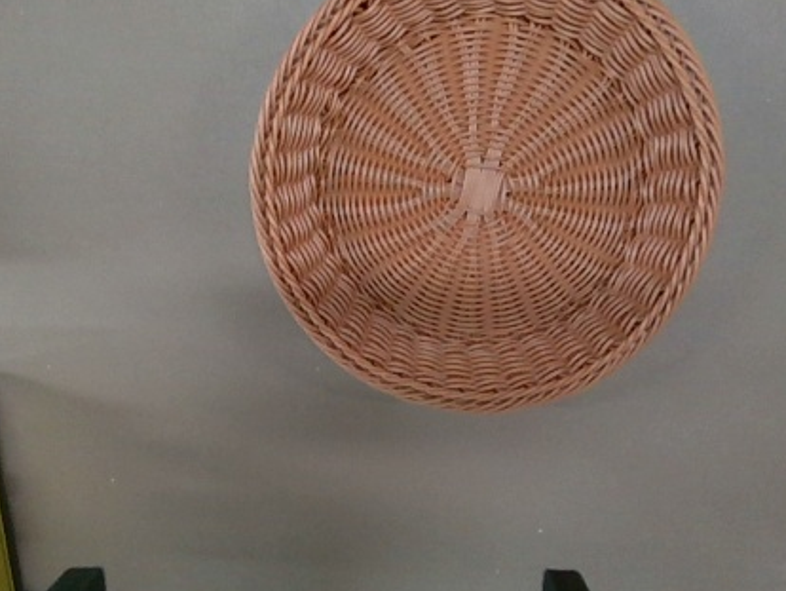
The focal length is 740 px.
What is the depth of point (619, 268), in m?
0.497
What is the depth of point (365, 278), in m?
0.523
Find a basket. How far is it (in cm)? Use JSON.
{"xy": [486, 168], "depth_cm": 49.9}
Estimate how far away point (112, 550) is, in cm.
62.2
